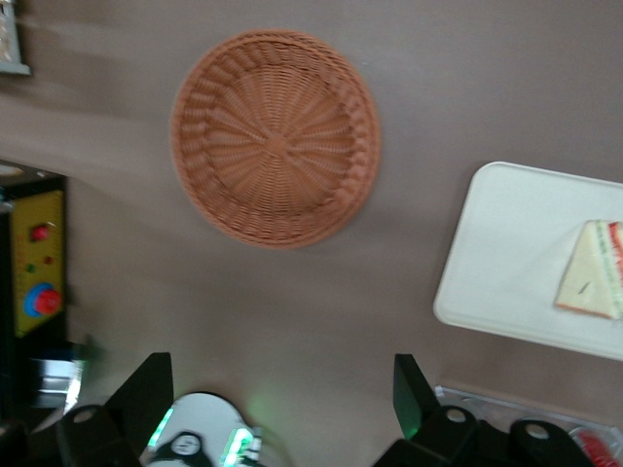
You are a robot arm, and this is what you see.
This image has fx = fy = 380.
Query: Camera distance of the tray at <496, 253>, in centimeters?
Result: 57.3
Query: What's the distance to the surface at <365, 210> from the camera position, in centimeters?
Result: 58.0
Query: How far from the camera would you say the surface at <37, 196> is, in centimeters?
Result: 56.8
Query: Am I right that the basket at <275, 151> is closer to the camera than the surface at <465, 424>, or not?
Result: No
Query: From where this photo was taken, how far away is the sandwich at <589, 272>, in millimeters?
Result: 564
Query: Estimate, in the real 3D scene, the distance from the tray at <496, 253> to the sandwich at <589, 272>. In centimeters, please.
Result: 13.9
